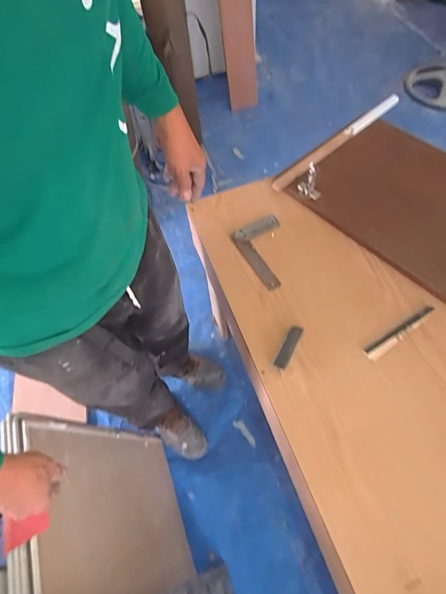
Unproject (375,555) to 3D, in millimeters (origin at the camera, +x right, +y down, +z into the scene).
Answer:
(242, 409, 572)

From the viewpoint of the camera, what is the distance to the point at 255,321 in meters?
0.779

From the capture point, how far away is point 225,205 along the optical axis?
3.111ft

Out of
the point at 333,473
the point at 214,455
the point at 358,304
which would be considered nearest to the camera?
the point at 333,473

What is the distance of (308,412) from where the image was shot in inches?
27.41

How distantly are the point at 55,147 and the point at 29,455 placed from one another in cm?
46.3

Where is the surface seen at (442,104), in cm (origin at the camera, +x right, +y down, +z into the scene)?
(128.1, -112.4, 209.2)

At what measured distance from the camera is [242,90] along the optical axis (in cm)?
211.6

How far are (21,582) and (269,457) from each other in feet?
2.550

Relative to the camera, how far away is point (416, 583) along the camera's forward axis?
554mm

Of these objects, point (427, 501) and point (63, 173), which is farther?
point (427, 501)

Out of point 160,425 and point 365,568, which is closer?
point 365,568

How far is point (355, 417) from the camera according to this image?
687 mm

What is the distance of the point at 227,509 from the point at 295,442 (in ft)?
2.078

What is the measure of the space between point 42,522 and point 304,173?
0.953m

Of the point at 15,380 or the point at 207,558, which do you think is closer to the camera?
the point at 207,558

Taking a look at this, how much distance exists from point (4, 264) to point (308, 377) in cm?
58.4

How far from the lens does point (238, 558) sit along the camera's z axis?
3.543 feet

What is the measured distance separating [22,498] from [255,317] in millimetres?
513

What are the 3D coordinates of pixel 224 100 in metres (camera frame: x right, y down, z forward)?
(0.009, -1.166, 2.125)

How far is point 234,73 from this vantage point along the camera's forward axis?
6.760 ft

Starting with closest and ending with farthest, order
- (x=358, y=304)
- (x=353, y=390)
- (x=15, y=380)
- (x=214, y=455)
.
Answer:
(x=353, y=390), (x=358, y=304), (x=214, y=455), (x=15, y=380)

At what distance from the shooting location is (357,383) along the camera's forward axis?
0.713m
